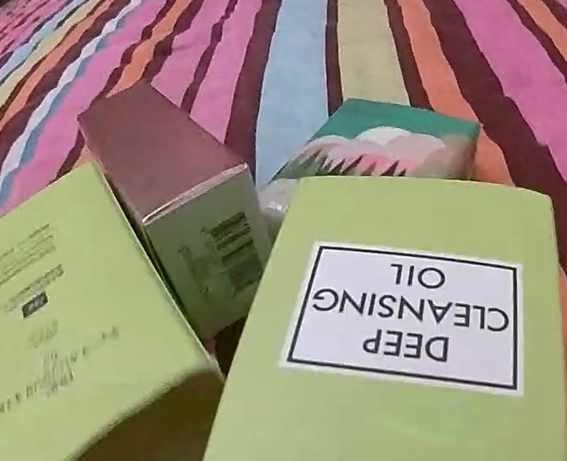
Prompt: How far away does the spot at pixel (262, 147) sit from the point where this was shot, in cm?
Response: about 21.3 cm

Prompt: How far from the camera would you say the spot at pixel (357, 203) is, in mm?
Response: about 111 mm

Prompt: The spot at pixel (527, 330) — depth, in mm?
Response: about 82 mm

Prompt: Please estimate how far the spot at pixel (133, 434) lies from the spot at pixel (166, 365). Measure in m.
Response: about 0.015 m

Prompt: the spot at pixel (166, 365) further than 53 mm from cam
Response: yes

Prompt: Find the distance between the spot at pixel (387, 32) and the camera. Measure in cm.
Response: about 28.2 cm

